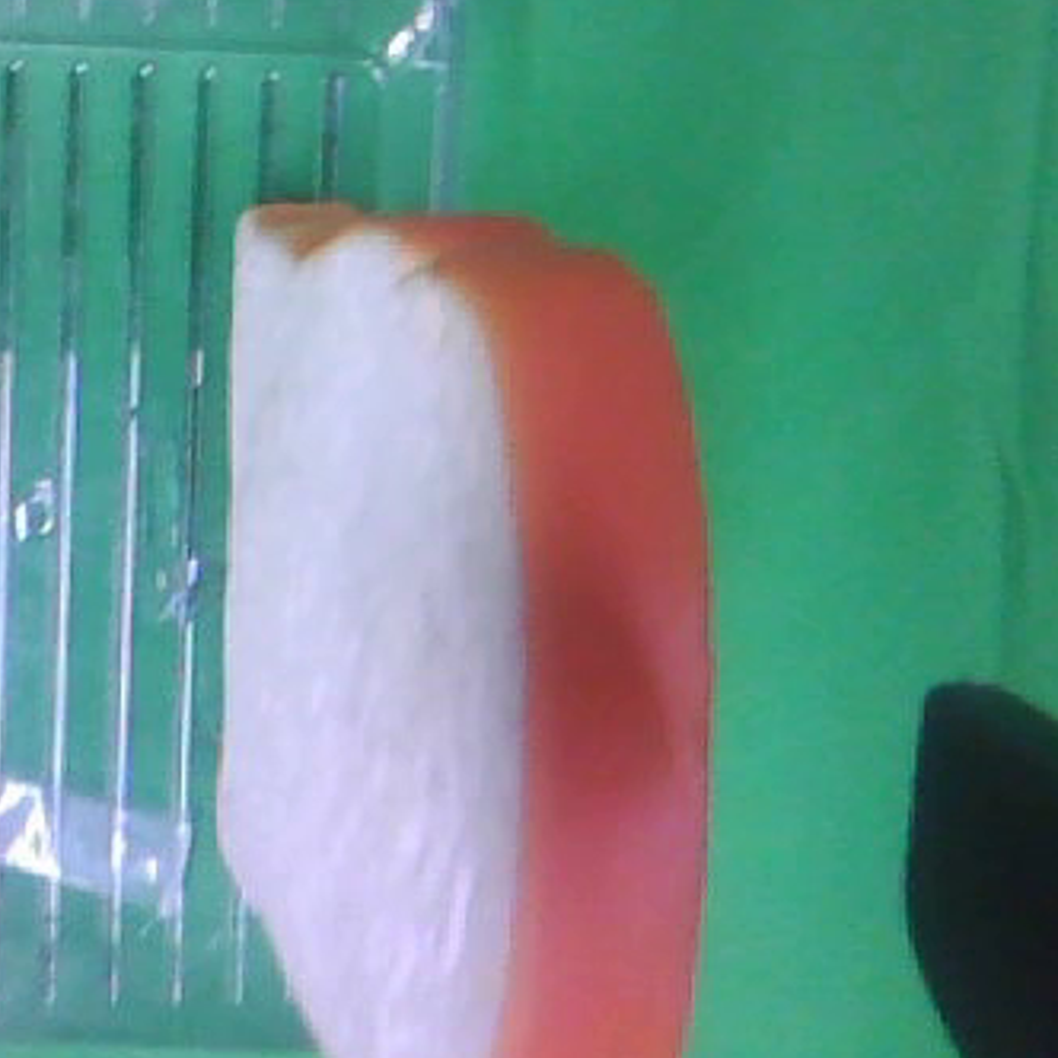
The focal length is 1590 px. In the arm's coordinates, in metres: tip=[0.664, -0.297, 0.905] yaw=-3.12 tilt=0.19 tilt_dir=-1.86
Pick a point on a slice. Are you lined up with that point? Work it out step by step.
Slice: pixel (463, 760)
Going straight down, the gripper lands at: (240, 431)
Error right in the picture ≈ 0.018 m
Error up in the picture ≈ -0.010 m
Picture right, in the arm's axes = (cos(yaw), sin(yaw)) = (cos(-3.12), sin(-3.12)) = (-1.000, -0.022)
Picture up, in the arm's axes = (-sin(yaw), cos(yaw)) = (0.022, -1.000)
Move = error right · picture right + error up · picture up = 0.018 · (-1.000, -0.022) + (-0.010) · (0.022, -1.000) = (-0.018, 0.010) m
New position = tip + move = (0.664, -0.297) + (-0.018, 0.010) = (0.646, -0.287) m
Length of the move = √((-0.018)² + 0.010²) = 0.021 m
Lined up (within 0.02 m)? 0.021 ≥ 0.02, so no
